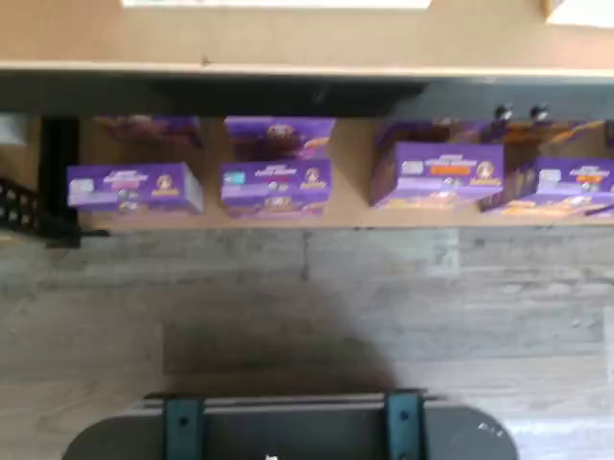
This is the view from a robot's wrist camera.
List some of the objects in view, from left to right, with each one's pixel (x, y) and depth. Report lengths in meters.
1. purple snack box: [136, 188]; 0.712 m
2. purple snack box: [185, 131]; 0.840 m
3. purple snack box: [263, 138]; 0.804 m
4. purple snack box: [286, 188]; 0.725 m
5. purple snack box: [432, 175]; 0.733 m
6. purple snack box: [553, 187]; 0.751 m

